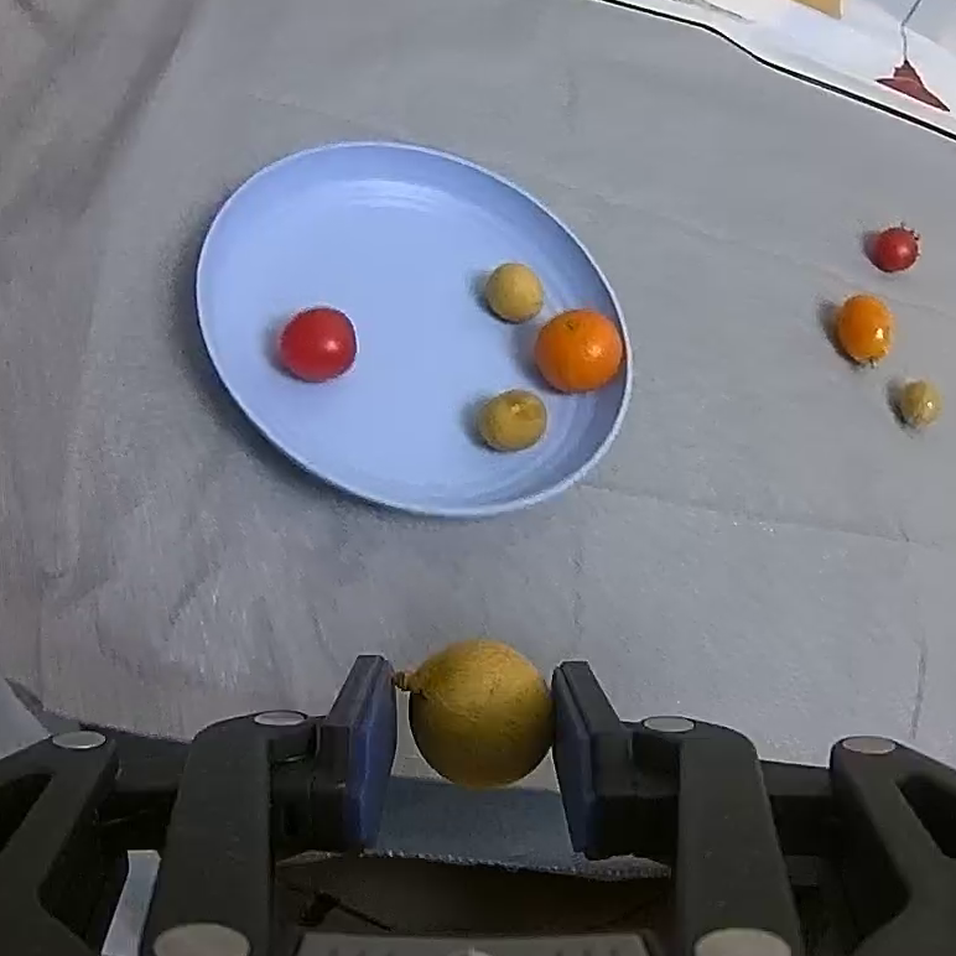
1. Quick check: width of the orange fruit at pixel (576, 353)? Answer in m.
0.040m
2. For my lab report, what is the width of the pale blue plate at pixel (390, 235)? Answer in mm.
193mm
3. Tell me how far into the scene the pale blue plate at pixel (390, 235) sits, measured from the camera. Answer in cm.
41.9cm
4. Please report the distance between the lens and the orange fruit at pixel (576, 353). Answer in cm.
39.7cm
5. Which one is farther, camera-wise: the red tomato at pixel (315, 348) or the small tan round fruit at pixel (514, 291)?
the small tan round fruit
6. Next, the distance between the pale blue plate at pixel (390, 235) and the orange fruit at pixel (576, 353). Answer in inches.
4.1in
